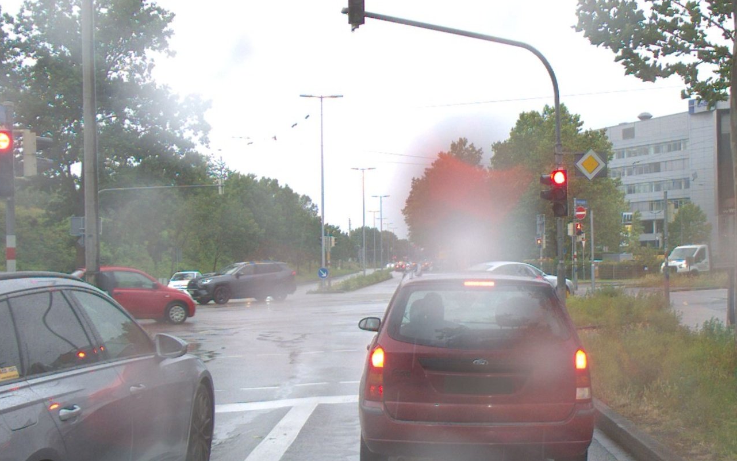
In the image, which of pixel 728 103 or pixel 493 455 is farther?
pixel 728 103

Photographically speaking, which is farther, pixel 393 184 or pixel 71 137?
pixel 71 137

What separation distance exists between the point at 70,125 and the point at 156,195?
46.6 feet

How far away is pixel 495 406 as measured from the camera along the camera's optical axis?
5.96 meters

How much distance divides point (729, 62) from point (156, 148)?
201ft

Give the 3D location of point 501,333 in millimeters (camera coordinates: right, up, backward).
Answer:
(876, -644, -6040)

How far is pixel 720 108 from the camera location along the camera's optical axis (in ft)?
22.8

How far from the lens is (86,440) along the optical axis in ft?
24.2

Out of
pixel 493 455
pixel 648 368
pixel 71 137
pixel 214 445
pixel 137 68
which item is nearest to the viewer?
pixel 493 455

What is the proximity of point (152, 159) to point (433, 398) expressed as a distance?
57601 millimetres

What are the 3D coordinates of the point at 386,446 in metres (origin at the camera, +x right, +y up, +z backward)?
(0.12, -1.33, -5.94)

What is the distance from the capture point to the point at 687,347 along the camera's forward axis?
39.0ft

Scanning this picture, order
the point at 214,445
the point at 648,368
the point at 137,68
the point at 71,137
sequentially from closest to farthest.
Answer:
the point at 214,445, the point at 648,368, the point at 71,137, the point at 137,68

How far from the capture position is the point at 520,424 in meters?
5.89

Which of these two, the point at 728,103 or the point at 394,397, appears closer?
the point at 394,397

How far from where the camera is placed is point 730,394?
874 centimetres

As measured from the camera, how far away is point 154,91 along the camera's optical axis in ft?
213

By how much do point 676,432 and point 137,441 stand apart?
15.5 ft

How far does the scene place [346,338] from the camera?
6163 millimetres

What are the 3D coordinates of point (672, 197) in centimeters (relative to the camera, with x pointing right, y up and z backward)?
(235, 25, -705)

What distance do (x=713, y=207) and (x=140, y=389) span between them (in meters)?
4.44

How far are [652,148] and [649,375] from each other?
128 inches

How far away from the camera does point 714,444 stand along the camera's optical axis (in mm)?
6980
